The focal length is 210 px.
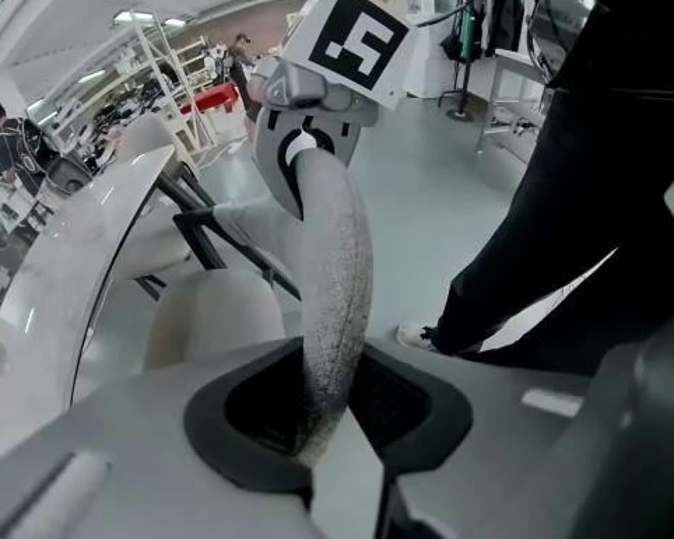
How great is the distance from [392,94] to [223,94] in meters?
3.264

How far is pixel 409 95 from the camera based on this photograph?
2.295m

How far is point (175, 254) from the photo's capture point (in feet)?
1.996

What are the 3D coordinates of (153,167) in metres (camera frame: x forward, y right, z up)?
(0.341, -0.422, 0.220)

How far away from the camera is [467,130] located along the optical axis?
1.646 m

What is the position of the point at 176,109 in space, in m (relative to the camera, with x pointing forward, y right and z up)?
(1.566, -1.826, 1.758)

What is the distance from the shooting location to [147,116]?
529 mm

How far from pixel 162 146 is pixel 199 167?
64.08 inches

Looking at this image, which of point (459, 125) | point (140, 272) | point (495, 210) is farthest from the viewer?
point (459, 125)

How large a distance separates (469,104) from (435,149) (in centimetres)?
141.0

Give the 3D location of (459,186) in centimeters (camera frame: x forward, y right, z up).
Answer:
(130.5, 87.7, 55.5)

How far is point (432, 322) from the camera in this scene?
93.8 cm

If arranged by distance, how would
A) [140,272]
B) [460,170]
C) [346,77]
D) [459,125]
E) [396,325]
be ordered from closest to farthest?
[346,77] < [140,272] < [396,325] < [460,170] < [459,125]

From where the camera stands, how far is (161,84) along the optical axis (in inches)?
49.12

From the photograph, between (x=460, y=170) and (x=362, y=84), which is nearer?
(x=362, y=84)

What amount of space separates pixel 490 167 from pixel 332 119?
1.856 metres

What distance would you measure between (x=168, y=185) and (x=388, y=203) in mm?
1207

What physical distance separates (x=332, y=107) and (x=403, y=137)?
1999 millimetres

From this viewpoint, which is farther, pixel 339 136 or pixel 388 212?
pixel 388 212

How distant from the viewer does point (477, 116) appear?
177.8 cm

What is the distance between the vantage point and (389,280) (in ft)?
3.510

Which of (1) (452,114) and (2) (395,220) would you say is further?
(1) (452,114)

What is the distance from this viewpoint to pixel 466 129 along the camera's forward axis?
1.662 meters
